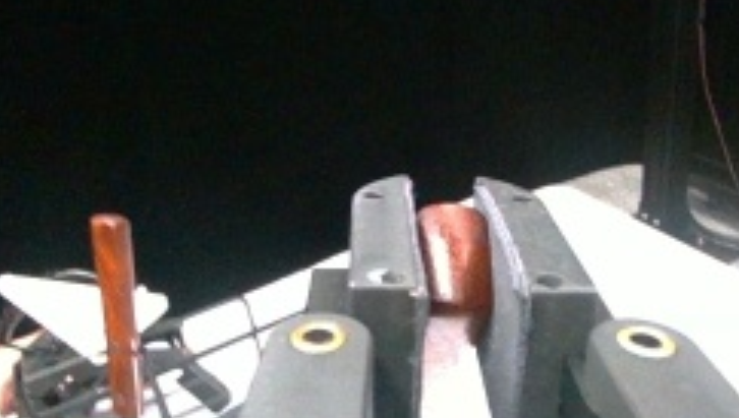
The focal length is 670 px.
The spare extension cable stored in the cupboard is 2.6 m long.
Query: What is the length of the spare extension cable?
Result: 2.6 m
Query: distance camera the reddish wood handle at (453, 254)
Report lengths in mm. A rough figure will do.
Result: 95 mm
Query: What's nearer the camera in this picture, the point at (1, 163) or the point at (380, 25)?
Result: The point at (1, 163)
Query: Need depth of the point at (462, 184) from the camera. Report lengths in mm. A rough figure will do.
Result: 1402 mm
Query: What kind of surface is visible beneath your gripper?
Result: A white, flat surface
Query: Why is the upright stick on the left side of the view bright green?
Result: It isn't green; the upright stick on the left is reddish-brown.
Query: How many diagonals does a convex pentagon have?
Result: A convex pentagon has five diagonals.
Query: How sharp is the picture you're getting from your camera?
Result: Somewhat blurry and grainy
